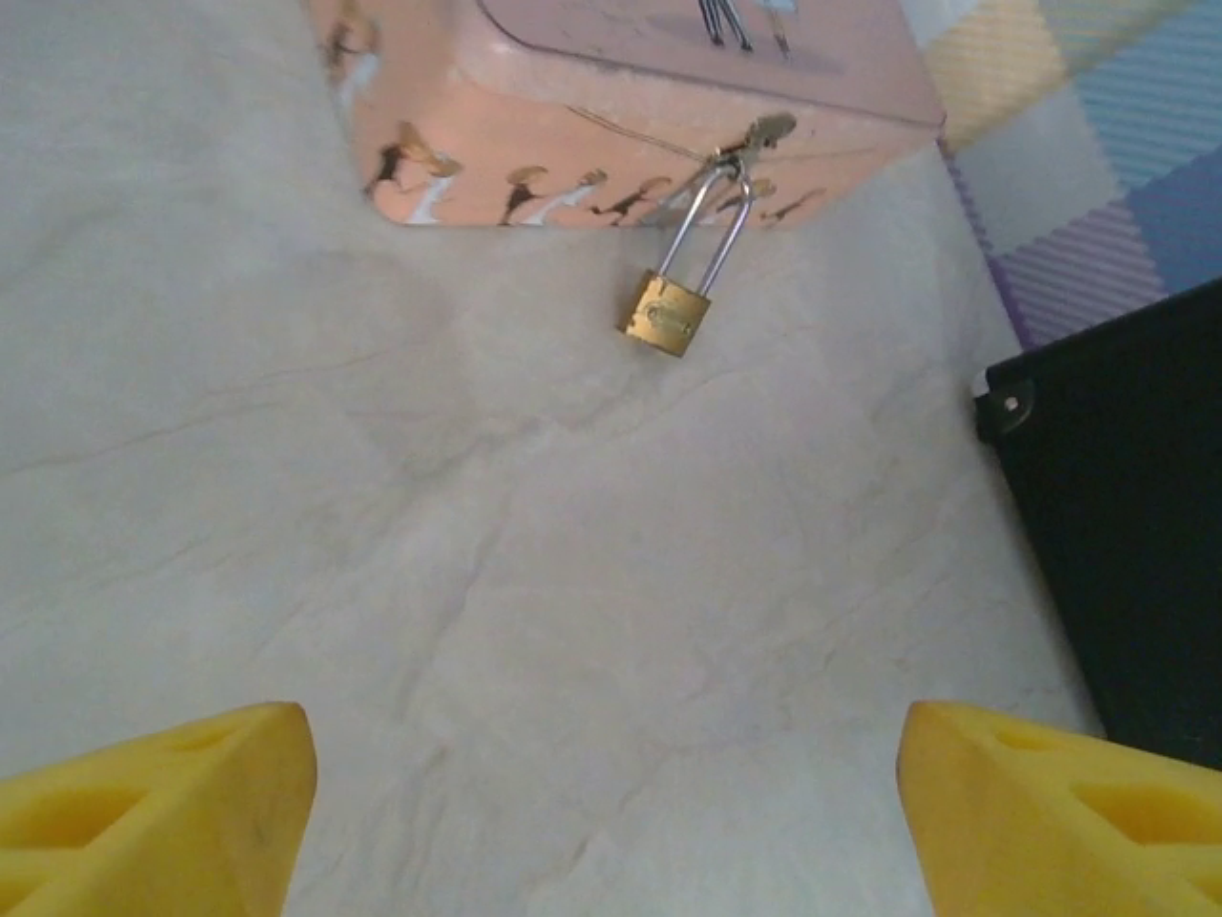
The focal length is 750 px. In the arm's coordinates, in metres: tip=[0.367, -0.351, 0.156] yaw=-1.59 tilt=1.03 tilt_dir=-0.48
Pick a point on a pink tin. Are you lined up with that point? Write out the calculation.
Pink tin: at (493, 113)
Where the gripper would land, going straight down: (301, 770)
Gap right in the image ≈ 0.006 m
Gap up in the image ≈ 0.166 m
Image right, in the arm's axes = (cos(yaw), sin(yaw)) = (cos(-1.59), sin(-1.59)) = (-0.019, -1.000)
Image up, in the arm's axes = (-sin(yaw), cos(yaw)) = (1.000, -0.019)
Move = gap right × image right + gap up × image up = 0.006 × (-0.019, -1.000) + 0.166 × (1.000, -0.019) = (0.166, -0.009) m
Goal = tip + move = (0.367, -0.351) + (0.166, -0.009) = (0.533, -0.360) m
Distance to move = √(0.166² + (-0.009)²) = 0.166 m
Lined up (within 0.02 m)? 0.166 ≥ 0.02, so no
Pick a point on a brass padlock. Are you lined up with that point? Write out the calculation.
Brass padlock: at (669, 314)
Where the gripper would land, going straight down: (301, 770)
Gap right in the image ≈ 0.106 m
Gap up in the image ≈ 0.165 m
Image right, in the arm's axes = (cos(yaw), sin(yaw)) = (cos(-1.59), sin(-1.59)) = (-0.019, -1.000)
Image up, in the arm's axes = (-sin(yaw), cos(yaw)) = (1.000, -0.019)
Move = gap right × image right + gap up × image up = 0.106 × (-0.019, -1.000) + 0.165 × (1.000, -0.019) = (0.163, -0.109) m
Goal = tip + move = (0.367, -0.351) + (0.163, -0.109) = (0.530, -0.460) m
Distance to move = √(0.163² + (-0.109)²) = 0.196 m
Lined up (within 0.02 m)? 0.196 ≥ 0.02, so no
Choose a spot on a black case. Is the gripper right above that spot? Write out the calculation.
Black case: at (1100, 421)
Where the gripper would land, going straight down: (301, 770)
Gap right in the image ≈ 0.351 m
Gap up in the image ≈ 0.169 m
Image right, in the arm's axes = (cos(yaw), sin(yaw)) = (cos(-1.59), sin(-1.59)) = (-0.019, -1.000)
Image up, in the arm's axes = (-sin(yaw), cos(yaw)) = (1.000, -0.019)
Move = gap right × image right + gap up × image up = 0.351 × (-0.019, -1.000) + 0.169 × (1.000, -0.019) = (0.162, -0.354) m
Goal = tip + move = (0.367, -0.351) + (0.162, -0.354) = (0.529, -0.705) m
Distance to move = √(0.162² + (-0.354)²) = 0.389 m
Lined up (within 0.02 m)? 0.389 ≥ 0.02, so no
